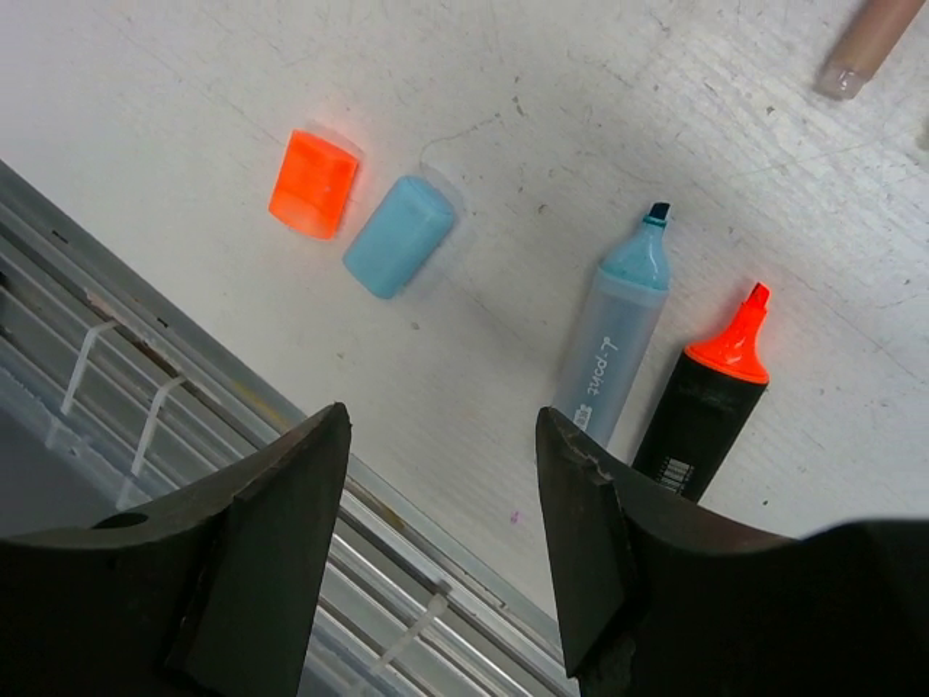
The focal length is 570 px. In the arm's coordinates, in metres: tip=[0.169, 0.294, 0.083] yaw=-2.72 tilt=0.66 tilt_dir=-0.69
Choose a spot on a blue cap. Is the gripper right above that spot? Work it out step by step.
Blue cap: at (399, 234)
Where the gripper would land: (509, 349)
Offset right in the image ≈ -0.034 m
Offset up in the image ≈ 0.042 m
Image right, in the arm's axes = (cos(yaw), sin(yaw)) = (cos(-2.72), sin(-2.72)) = (-0.912, -0.409)
Image up, in the arm's axes = (-sin(yaw), cos(yaw)) = (0.409, -0.912)
Move = offset right × image right + offset up × image up = -0.034 × (-0.912, -0.409) + 0.042 × (0.409, -0.912) = (0.048, -0.024) m
Target = tip + move = (0.169, 0.294) + (0.048, -0.024) = (0.217, 0.270) m
Length of the move = √(0.048² + (-0.024)²) = 0.054 m
Lined up (within 0.02 m)? 0.054 ≥ 0.02, so no
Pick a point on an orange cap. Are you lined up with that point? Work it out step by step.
Orange cap: at (315, 182)
Where the gripper would land: (509, 349)
Offset right in the image ≈ -0.069 m
Offset up in the image ≈ 0.059 m
Image right, in the arm's axes = (cos(yaw), sin(yaw)) = (cos(-2.72), sin(-2.72)) = (-0.912, -0.409)
Image up, in the arm's axes = (-sin(yaw), cos(yaw)) = (0.409, -0.912)
Move = offset right × image right + offset up × image up = -0.069 × (-0.912, -0.409) + 0.059 × (0.409, -0.912) = (0.087, -0.026) m
Target = tip + move = (0.169, 0.294) + (0.087, -0.026) = (0.256, 0.268) m
Length of the move = √(0.087² + (-0.026)²) = 0.091 m
Lined up (within 0.02 m)? 0.091 ≥ 0.02, so no
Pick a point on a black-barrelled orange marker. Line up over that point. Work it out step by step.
Black-barrelled orange marker: at (711, 407)
Where the gripper would land: (509, 349)
Offset right in the image ≈ 0.071 m
Offset up in the image ≈ -0.008 m
Image right, in the arm's axes = (cos(yaw), sin(yaw)) = (cos(-2.72), sin(-2.72)) = (-0.912, -0.409)
Image up, in the arm's axes = (-sin(yaw), cos(yaw)) = (0.409, -0.912)
Move = offset right × image right + offset up × image up = 0.071 × (-0.912, -0.409) + (-0.008) × (0.409, -0.912) = (-0.068, -0.022) m
Target = tip + move = (0.169, 0.294) + (-0.068, -0.022) = (0.101, 0.272) m
Length of the move = √((-0.068)² + (-0.022)²) = 0.071 m
Lined up before moving (within 0.02 m)? 0.071 ≥ 0.02, so no
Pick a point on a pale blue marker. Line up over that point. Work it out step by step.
Pale blue marker: at (617, 341)
Where the gripper would land: (509, 349)
Offset right in the image ≈ 0.040 m
Offset up in the image ≈ 0.011 m
Image right, in the arm's axes = (cos(yaw), sin(yaw)) = (cos(-2.72), sin(-2.72)) = (-0.912, -0.409)
Image up, in the arm's axes = (-sin(yaw), cos(yaw)) = (0.409, -0.912)
Move = offset right × image right + offset up × image up = 0.040 × (-0.912, -0.409) + 0.011 × (0.409, -0.912) = (-0.032, -0.026) m
Target = tip + move = (0.169, 0.294) + (-0.032, -0.026) = (0.137, 0.268) m
Length of the move = √((-0.032)² + (-0.026)²) = 0.041 m
Lined up before moving (within 0.02 m)? 0.041 ≥ 0.02, so no
